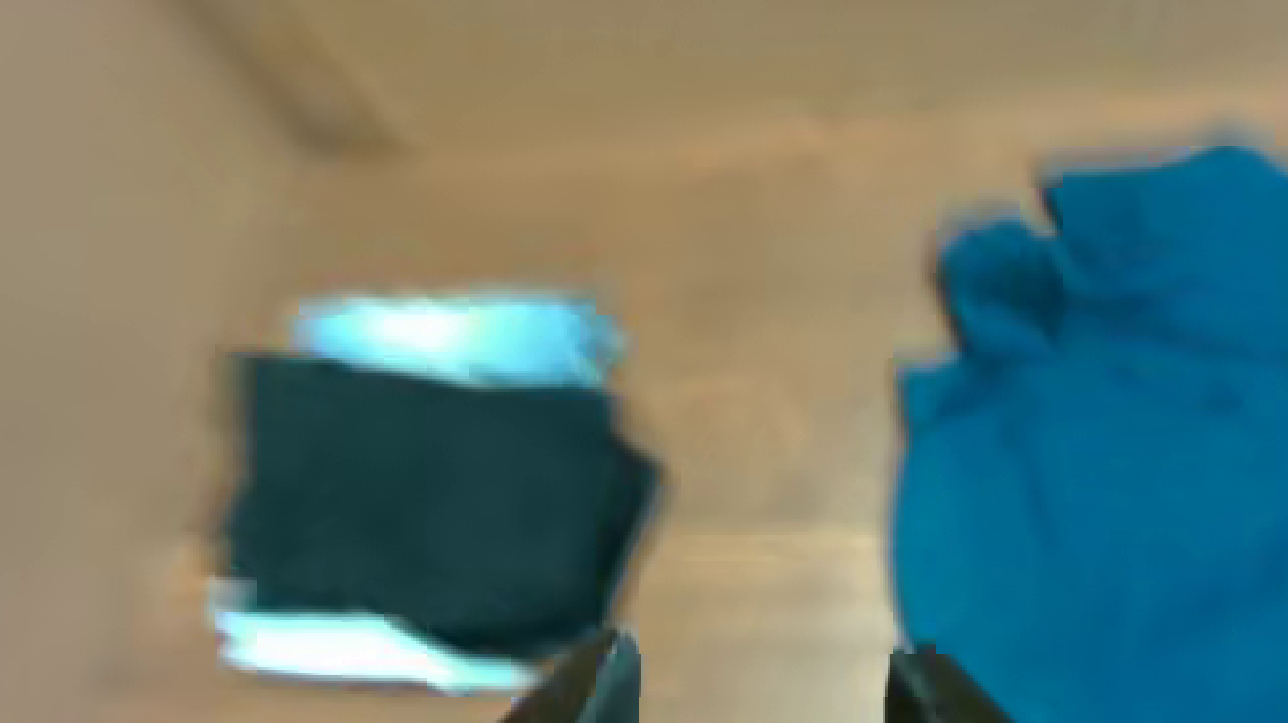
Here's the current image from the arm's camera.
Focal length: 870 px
To fit around the near-black soft cloth located at (438, 509), the fingers should spread 153 mm.
From the lens, the blue cloth located at (1257, 488) is about 531 mm away.
